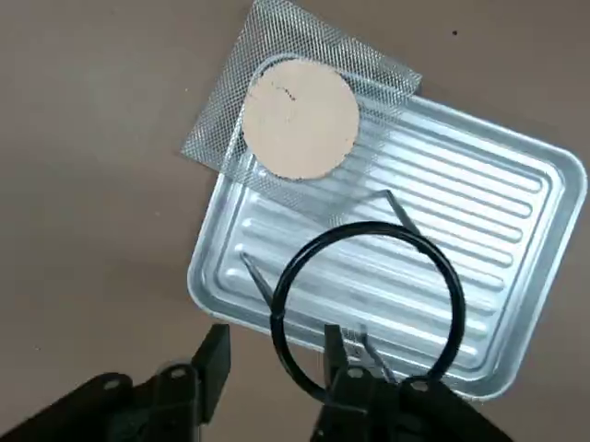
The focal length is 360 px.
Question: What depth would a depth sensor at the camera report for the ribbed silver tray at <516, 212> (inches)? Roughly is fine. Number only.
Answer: 11

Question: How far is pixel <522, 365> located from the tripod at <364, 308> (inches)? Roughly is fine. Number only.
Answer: 5

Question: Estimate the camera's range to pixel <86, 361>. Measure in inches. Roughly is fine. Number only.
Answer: 11

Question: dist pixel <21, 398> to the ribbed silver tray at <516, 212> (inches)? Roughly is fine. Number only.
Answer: 16

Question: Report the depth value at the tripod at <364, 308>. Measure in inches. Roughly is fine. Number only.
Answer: 11

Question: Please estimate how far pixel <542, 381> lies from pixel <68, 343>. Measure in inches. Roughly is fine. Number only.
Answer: 15

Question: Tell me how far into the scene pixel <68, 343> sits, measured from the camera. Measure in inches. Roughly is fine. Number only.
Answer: 11

